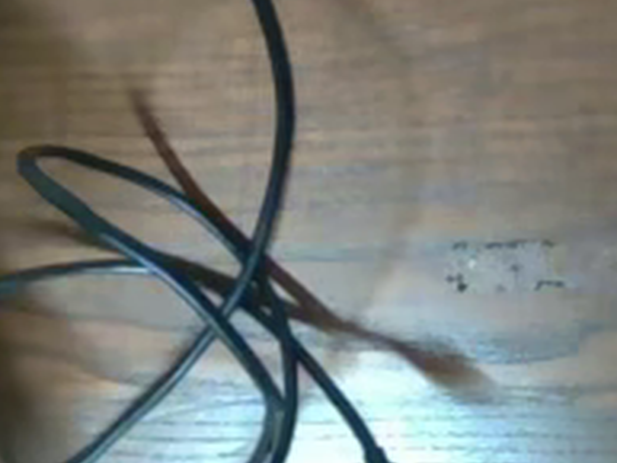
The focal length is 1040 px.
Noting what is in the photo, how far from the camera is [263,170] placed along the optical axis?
33.7cm

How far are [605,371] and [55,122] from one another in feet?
0.648

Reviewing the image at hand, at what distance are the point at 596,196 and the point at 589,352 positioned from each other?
0.049 metres

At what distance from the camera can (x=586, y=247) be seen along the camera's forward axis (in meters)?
0.312

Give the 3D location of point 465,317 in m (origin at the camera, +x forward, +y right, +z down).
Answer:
(0.326, 0.050, 0.027)

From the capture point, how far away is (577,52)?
30.3 centimetres

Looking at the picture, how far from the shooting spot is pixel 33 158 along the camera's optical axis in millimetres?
359

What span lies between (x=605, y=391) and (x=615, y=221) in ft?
0.174

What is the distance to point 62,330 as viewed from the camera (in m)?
0.367

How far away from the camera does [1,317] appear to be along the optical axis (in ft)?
1.223

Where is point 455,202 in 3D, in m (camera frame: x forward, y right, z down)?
(0.321, 0.046, -0.009)

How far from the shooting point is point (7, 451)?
382 mm

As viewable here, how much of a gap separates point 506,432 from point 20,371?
0.170m

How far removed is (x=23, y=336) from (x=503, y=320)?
0.549 ft

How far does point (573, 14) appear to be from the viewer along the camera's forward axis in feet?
0.989

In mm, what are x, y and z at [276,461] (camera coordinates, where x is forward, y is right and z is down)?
(353, -10, 76)

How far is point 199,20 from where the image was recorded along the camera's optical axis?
33.4 cm
